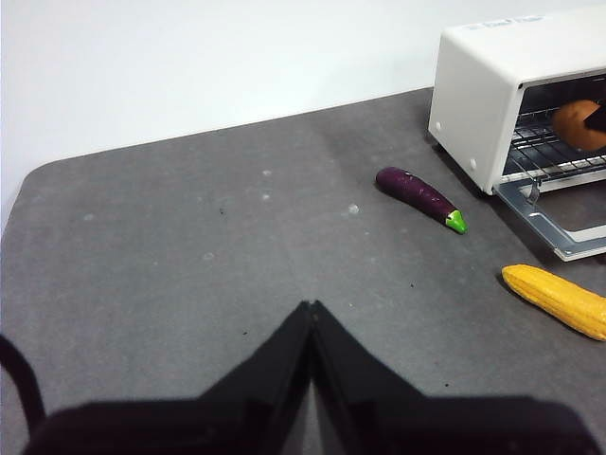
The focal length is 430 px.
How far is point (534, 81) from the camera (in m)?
0.512
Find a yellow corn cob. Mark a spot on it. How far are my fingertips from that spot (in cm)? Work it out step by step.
Where the fingertips would meet: pixel (313, 331), depth ≈ 12.3 cm
Yellow corn cob: pixel (575, 305), depth ≈ 46.2 cm
Ahead = object depth - fingertip depth = 46.2 - 12.3 = 33.9 cm
Right of the fingertips ≈ 28.2 cm
Down from the fingertips ≈ 5.3 cm
Distance = √(ahead² + right² + down²) = √(33.9² + 28.2² + 5.3²) = 44.4 cm
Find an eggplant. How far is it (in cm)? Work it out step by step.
Location: (396, 182)
Opposite edges: (379, 172), (463, 219)
Apparent span = √((463 - 379)² + (219 - 172)²) = 96 px
Actual span ≈ 15.0 cm
Distance from the camera = focal length × actual span / apparent span = 430 × 15.0 / 96 = 67.2 cm
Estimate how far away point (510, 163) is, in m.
0.645
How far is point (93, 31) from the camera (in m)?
0.714
